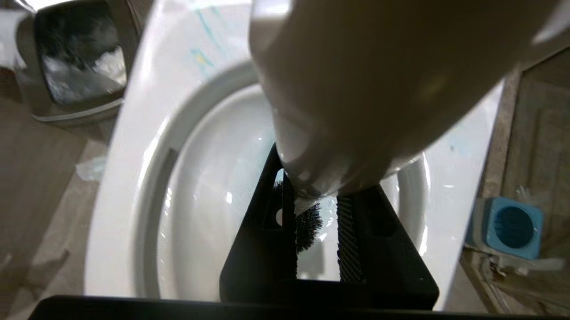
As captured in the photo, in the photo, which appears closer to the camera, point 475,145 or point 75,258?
point 475,145

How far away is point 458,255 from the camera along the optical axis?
29.1 cm

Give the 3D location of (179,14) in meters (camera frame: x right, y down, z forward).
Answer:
(-0.117, -0.157, 0.307)

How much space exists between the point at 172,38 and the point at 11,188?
1.650 ft

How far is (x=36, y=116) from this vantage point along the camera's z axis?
39.8cm

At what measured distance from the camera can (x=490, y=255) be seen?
2.141ft

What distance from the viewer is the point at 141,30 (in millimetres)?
458

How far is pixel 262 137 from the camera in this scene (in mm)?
435

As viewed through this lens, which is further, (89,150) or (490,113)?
(89,150)

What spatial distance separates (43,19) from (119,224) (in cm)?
38.8

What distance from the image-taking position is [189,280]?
0.345 meters

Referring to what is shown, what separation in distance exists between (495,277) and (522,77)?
0.507m

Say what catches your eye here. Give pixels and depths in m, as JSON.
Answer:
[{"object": "square grey-and-blue brush holder", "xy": [507, 229], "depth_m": 0.554}]

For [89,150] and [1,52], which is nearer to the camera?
[1,52]

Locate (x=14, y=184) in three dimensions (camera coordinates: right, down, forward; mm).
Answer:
(-526, 48, 545)

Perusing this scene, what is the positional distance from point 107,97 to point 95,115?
32 mm

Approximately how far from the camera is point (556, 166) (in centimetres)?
73.8

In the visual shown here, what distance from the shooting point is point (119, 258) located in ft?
0.869
